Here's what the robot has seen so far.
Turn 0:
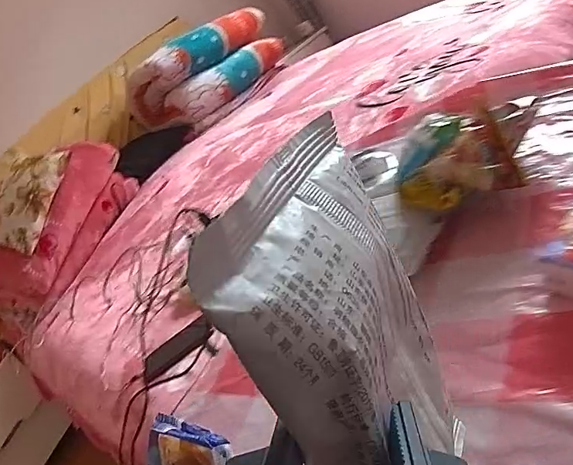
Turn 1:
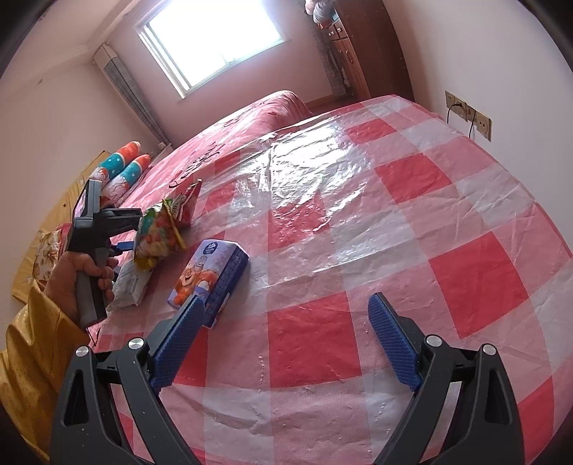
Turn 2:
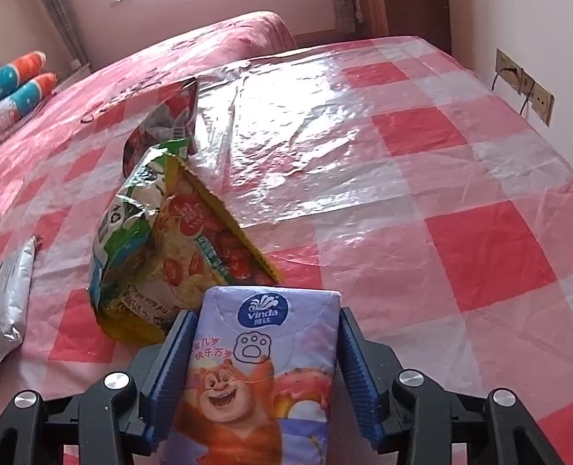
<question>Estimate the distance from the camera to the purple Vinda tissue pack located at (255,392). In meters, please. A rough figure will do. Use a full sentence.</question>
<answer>The purple Vinda tissue pack located at (255,392) appears at a camera distance of 0.1 m.</answer>
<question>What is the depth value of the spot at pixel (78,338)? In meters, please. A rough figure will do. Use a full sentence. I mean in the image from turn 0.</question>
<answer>Along the camera's viewing axis, the spot at pixel (78,338) is 1.0 m out.</answer>
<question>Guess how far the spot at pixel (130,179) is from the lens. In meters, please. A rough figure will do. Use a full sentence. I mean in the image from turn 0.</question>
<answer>The spot at pixel (130,179) is at a depth of 1.9 m.</answer>
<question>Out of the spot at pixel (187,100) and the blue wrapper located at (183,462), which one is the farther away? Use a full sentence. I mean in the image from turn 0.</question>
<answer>Looking at the spot at pixel (187,100) and the blue wrapper located at (183,462), the one further back is the spot at pixel (187,100).</answer>
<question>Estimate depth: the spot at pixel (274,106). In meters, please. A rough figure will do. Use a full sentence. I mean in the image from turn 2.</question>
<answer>The depth of the spot at pixel (274,106) is 0.3 m.</answer>
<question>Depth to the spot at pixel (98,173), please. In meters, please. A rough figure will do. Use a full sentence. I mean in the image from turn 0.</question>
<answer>In camera coordinates, the spot at pixel (98,173) has a depth of 1.7 m.</answer>
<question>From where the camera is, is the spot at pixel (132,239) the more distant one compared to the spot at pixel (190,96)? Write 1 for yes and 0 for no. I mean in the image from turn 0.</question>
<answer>0</answer>
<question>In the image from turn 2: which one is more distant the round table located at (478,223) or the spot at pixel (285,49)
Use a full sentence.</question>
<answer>Of the round table located at (478,223) and the spot at pixel (285,49), the camera is farther from the spot at pixel (285,49).</answer>
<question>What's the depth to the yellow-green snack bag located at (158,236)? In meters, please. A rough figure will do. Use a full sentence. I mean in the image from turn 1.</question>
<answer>The camera is separated from the yellow-green snack bag located at (158,236) by 0.2 m.</answer>
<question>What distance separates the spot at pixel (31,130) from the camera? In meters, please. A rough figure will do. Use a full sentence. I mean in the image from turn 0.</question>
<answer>The z-distance from the camera to the spot at pixel (31,130) is 2.0 m.</answer>
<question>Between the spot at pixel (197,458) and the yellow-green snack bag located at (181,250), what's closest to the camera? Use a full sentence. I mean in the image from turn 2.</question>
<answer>From the camera's viewpoint, the closer of the spot at pixel (197,458) and the yellow-green snack bag located at (181,250) is the spot at pixel (197,458).</answer>
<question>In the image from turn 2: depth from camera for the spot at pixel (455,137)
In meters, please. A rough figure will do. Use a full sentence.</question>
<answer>Measured from the camera, the spot at pixel (455,137) is 0.2 m away.</answer>
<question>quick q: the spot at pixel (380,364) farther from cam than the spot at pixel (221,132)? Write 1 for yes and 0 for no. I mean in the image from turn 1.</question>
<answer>0</answer>
